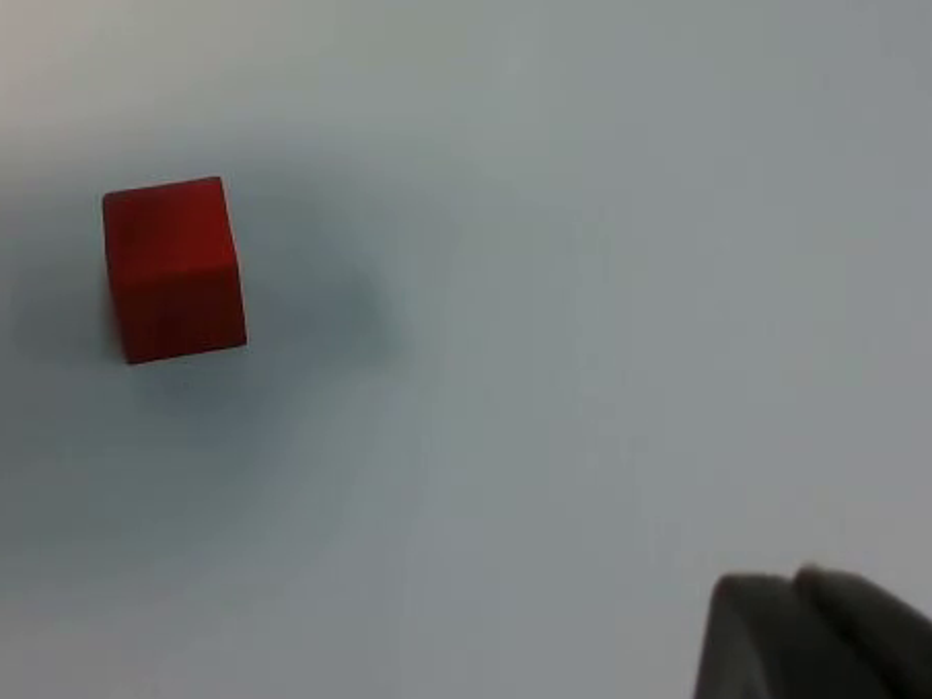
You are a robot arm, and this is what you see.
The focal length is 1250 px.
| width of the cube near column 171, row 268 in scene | 48mm |
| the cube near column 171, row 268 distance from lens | 462mm |
